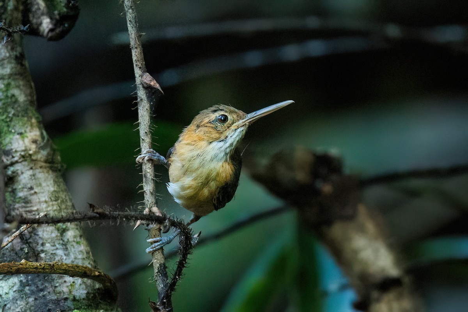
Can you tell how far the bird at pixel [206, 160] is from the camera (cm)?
28.4
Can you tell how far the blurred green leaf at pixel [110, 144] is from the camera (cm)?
32.6
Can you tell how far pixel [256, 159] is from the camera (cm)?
36.9
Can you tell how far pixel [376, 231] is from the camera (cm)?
39.2
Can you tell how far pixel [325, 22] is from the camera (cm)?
41.7
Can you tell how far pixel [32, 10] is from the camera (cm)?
26.4
